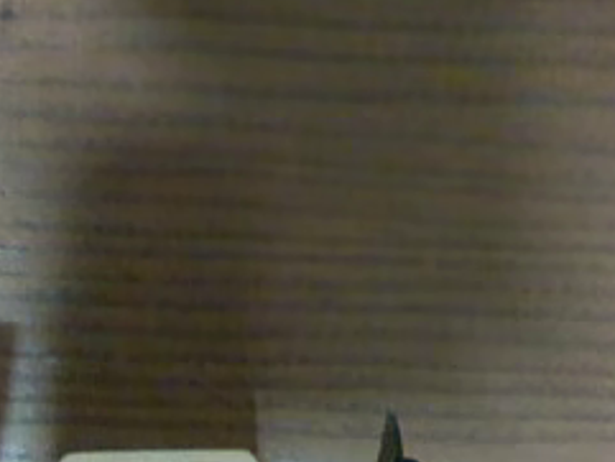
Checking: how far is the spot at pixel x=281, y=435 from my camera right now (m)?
0.125 m.

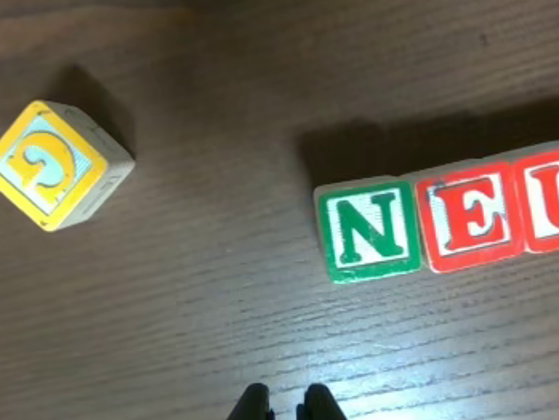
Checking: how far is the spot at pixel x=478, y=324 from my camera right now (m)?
0.193 m.

